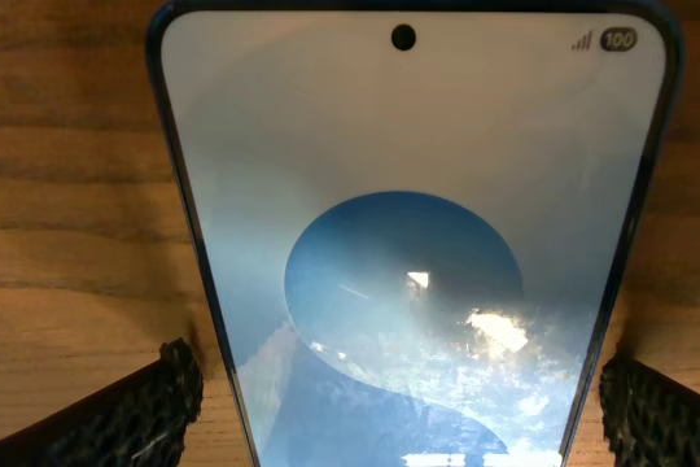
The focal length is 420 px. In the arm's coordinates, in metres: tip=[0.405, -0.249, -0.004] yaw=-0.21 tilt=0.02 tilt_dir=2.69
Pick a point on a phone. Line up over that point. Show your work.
Phone: at (415, 140)
Going straight down, the gripper lands at: (398, 379)
Gap right in the picture ≈ 0.003 m
Gap up in the picture ≈ 0.055 m
Picture right, in the arm's axes = (cos(yaw), sin(yaw)) = (cos(-0.21), sin(-0.21)) = (0.978, -0.208)
Picture up, in the arm's axes = (-sin(yaw), cos(yaw)) = (0.208, 0.978)
Move = gap right * picture right + gap up * picture up = 0.003 * (0.978, -0.208) + 0.055 * (0.208, 0.978) = (0.014, 0.053) m
Goal = tip + move = (0.405, -0.249) + (0.014, 0.053) = (0.419, -0.196) m
Length of the move = sqrt(0.014^2 + 0.053^2) = 0.055 m
Lined up before moving (within 0.02 m)? 0.055 >= 0.02, so no
